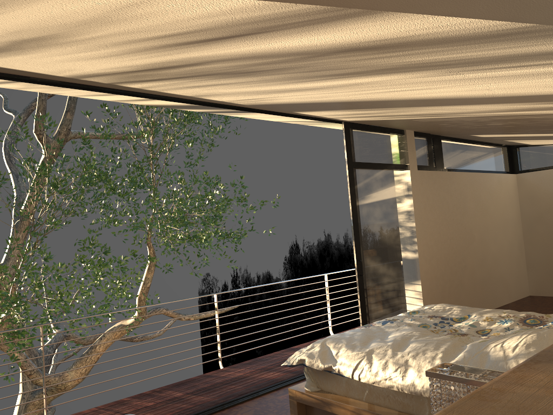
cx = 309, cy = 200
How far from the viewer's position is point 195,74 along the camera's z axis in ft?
9.44

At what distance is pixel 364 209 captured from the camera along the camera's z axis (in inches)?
204

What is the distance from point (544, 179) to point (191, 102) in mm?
5893

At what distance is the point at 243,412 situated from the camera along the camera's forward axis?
12.1 ft

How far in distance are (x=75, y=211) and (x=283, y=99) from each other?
5242mm

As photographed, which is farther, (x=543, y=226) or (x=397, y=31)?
(x=543, y=226)

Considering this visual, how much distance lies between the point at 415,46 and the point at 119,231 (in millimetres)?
6268

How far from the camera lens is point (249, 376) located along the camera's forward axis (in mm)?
4562

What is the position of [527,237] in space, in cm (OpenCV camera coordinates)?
(352, 60, 771)

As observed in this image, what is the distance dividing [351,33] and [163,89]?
6.28ft

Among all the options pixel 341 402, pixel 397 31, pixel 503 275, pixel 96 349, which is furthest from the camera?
pixel 96 349

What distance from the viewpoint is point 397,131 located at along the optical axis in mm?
5741

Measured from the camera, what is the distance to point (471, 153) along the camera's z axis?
23.2 ft

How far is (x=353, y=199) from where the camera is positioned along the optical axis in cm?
508

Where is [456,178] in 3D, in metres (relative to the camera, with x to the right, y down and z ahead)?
(2.01, -0.30, 6.52)

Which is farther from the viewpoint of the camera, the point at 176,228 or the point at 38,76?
the point at 176,228

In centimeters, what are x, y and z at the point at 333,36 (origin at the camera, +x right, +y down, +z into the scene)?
(10, -69, 202)

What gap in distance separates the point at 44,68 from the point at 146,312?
8.23 m

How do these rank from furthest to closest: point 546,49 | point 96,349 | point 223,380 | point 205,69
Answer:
1. point 96,349
2. point 223,380
3. point 205,69
4. point 546,49

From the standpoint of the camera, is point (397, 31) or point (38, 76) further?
point (38, 76)

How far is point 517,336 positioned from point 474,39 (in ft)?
5.21

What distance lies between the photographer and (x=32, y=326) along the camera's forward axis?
3850 mm

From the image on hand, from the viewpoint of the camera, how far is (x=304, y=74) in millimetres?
2798
